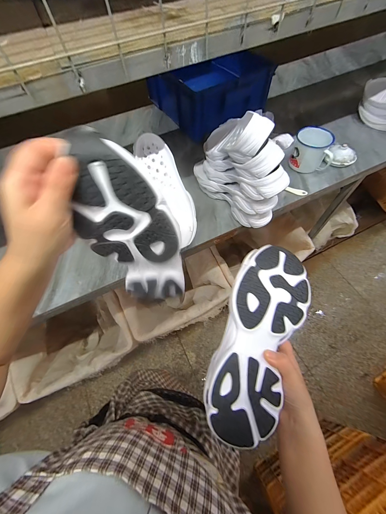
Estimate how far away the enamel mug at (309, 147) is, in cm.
66.3
